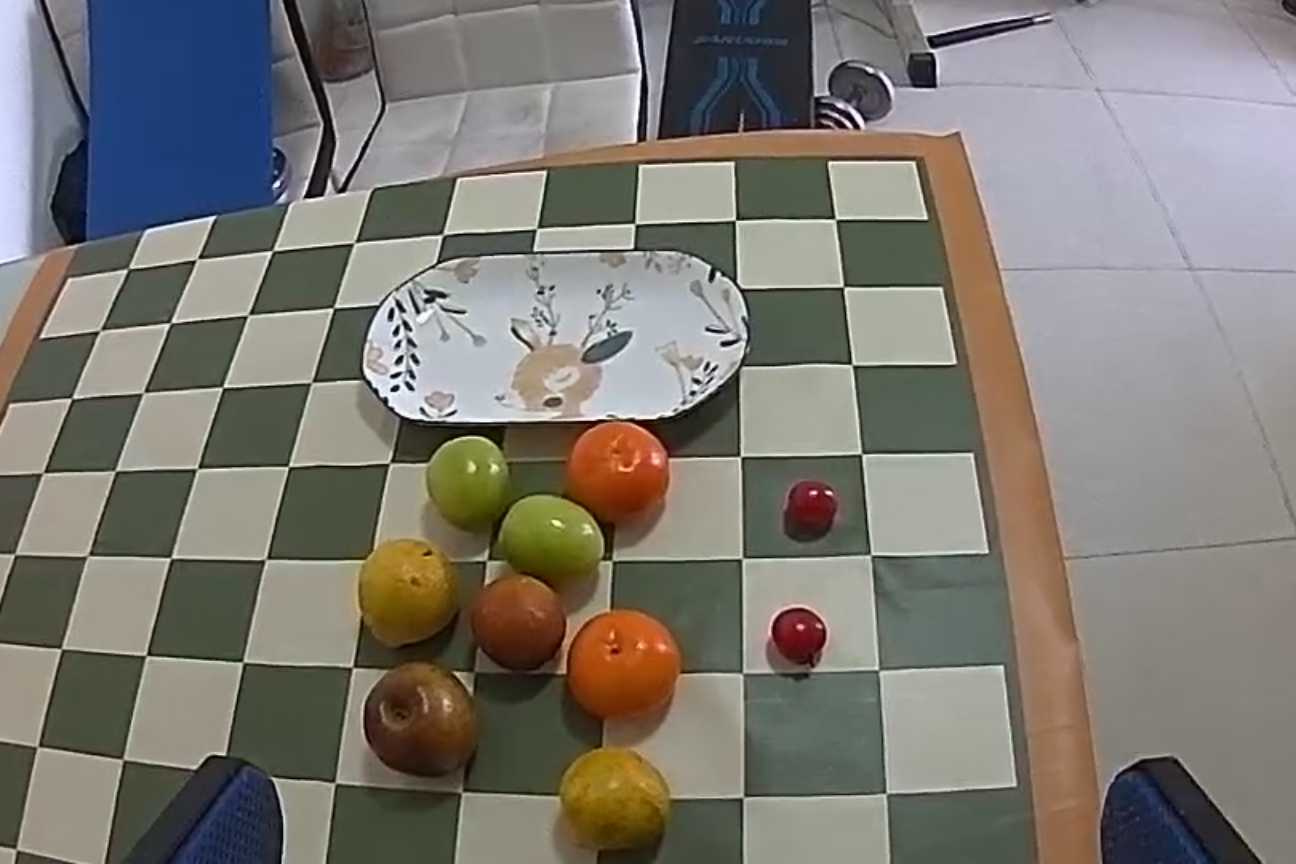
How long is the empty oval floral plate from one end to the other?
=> 28.1 cm
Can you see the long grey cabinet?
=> no
